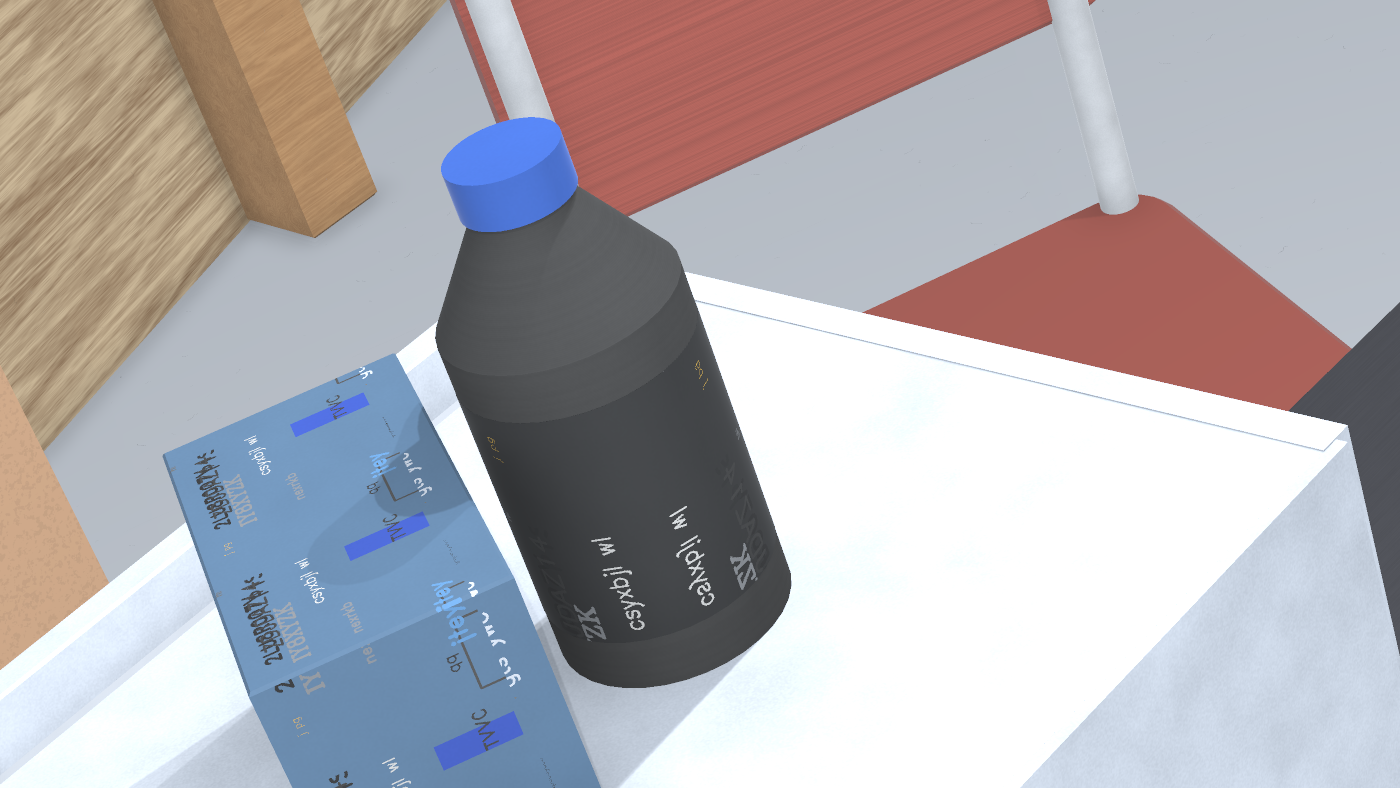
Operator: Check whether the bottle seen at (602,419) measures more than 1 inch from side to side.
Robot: yes
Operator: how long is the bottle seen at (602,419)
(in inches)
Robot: Best guess, 5.8 inches.
